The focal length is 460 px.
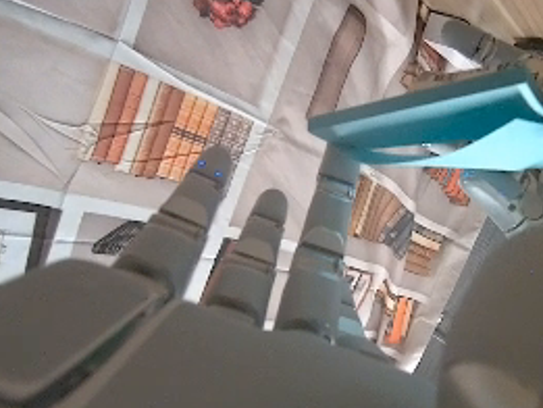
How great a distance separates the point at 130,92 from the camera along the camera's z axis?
0.535m

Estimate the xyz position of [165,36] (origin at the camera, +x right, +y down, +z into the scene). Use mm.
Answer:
(-104, -163, 531)

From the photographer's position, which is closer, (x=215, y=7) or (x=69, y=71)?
(x=69, y=71)

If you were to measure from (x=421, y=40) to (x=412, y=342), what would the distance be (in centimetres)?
68.9

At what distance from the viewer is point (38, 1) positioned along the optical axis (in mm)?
465

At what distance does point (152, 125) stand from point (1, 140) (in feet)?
0.452

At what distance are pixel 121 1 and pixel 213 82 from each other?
0.122 meters

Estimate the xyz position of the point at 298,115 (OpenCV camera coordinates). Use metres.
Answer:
(0.044, -0.115, 0.664)

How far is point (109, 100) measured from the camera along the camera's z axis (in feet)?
1.730

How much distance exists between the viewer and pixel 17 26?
464 mm

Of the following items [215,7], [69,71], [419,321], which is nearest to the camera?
[69,71]

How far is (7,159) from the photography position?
501mm

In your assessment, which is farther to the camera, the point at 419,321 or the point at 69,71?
the point at 419,321

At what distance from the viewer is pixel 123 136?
55.0cm

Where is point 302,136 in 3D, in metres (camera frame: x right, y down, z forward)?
(0.051, -0.090, 0.682)

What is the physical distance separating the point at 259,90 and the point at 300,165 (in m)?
0.132

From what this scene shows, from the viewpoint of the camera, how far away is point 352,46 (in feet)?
2.204

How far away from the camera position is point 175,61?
0.547m

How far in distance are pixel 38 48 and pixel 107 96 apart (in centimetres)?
6.9

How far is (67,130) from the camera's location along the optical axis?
1.698ft

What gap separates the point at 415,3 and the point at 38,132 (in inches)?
21.14

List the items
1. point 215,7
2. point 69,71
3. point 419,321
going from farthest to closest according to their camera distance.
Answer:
point 419,321, point 215,7, point 69,71

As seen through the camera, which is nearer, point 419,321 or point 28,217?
point 28,217
